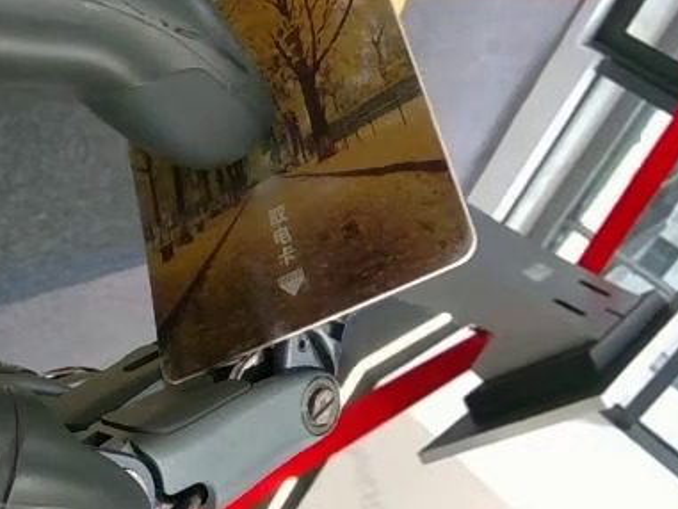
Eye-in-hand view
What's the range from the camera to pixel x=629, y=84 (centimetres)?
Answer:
Looks like 368.7 centimetres.
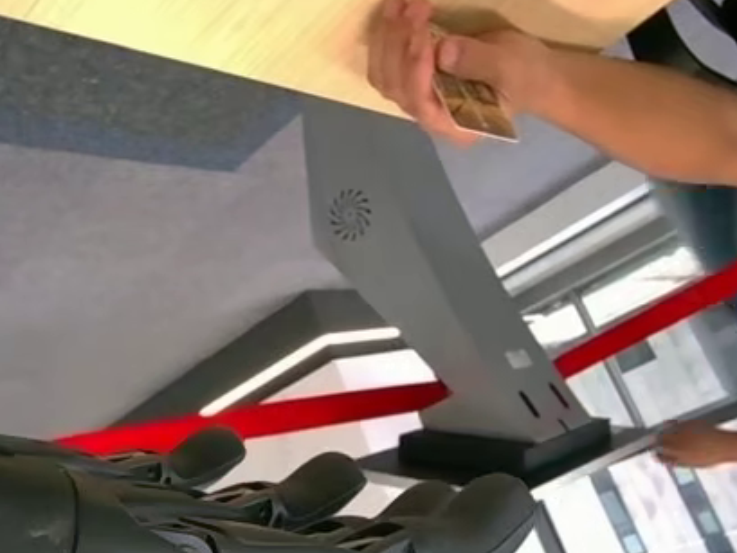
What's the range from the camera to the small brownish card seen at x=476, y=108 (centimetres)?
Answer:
Looks like 42.0 centimetres.
